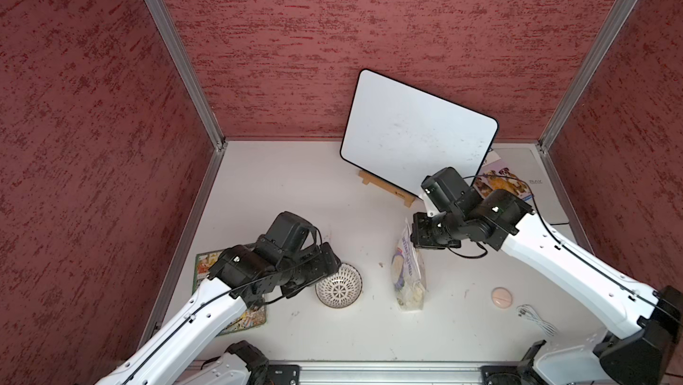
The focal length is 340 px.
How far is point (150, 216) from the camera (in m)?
0.89
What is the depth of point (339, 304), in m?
0.85
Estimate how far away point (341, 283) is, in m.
0.89
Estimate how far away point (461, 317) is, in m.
0.86
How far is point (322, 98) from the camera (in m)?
1.13
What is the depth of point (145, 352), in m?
0.42
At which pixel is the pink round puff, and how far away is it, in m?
(501, 297), 0.865 m
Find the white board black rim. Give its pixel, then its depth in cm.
(403, 134), 97.7 cm
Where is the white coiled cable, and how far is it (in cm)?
(528, 311), 84.3 cm
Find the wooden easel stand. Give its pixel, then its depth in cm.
(368, 178), 107.3 cm
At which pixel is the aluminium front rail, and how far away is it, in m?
(355, 377), 0.774 m
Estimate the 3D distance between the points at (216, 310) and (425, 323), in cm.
54.9
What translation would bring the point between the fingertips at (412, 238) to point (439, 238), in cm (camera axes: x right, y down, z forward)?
3.5, -2.3, -12.1
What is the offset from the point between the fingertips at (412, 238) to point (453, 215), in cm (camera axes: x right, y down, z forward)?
5.1, -7.0, -16.2
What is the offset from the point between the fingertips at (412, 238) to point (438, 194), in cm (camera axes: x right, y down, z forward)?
2.1, -10.8, -17.4
